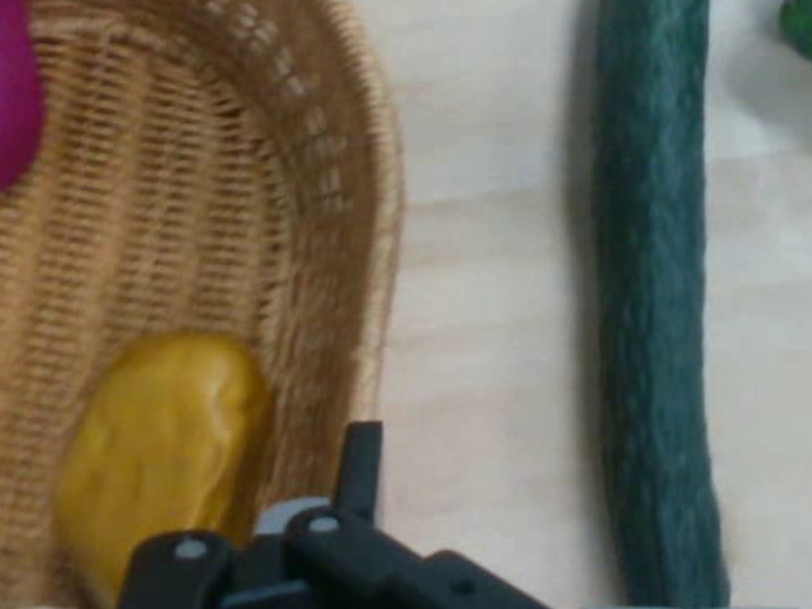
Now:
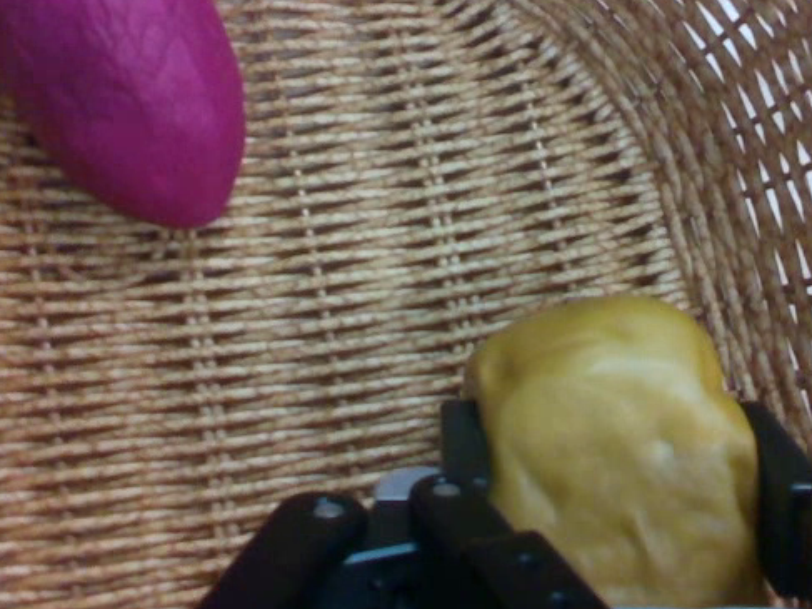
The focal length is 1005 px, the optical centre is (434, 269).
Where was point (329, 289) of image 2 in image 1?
[66, 253]
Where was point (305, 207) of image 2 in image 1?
[73, 198]
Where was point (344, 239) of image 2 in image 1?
[88, 225]
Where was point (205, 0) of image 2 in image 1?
[24, 63]
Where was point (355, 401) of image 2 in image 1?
[56, 326]
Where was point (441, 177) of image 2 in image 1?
[164, 207]
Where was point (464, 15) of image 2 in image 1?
[225, 107]
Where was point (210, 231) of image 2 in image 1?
[11, 192]
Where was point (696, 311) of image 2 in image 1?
[275, 347]
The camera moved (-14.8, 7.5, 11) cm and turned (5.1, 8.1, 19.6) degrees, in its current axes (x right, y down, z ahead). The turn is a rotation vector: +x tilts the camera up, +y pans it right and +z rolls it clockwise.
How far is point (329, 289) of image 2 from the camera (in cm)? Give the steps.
Match in image 1: (66, 253)
Lens distortion: small
Corrected for the turn = (66, 253) rotated by (-5.1, -8.1, -19.6) degrees = (-73, 502)
Disparity in x = -73 - 329 = -402 px
Pixels from centre = -73 - 434 = -507 px
Depth = (focal length × move right - pixels from centre × move ahead) / disparity = (1005 × (-14.8) - (-507) × 11) / (-402) = (-14874 - (-5577)) / (-402) = -9297 / (-402) = 23.1 cm
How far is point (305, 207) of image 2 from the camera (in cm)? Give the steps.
Match in image 1: (73, 198)
Lens distortion: small
Corrected for the turn = (73, 198) rotated by (-5.1, -8.1, -19.6) degrees = (-84, 443)
Disparity in x = -84 - 305 = -389 px
Pixels from centre = -84 - 434 = -518 px
Depth = (focal length × move right - pixels from centre × move ahead) / disparity = (1005 × (-14.8) - (-518) × 11) / (-389) = (-14874 - (-5698)) / (-389) = -9176 / (-389) = 23.6 cm
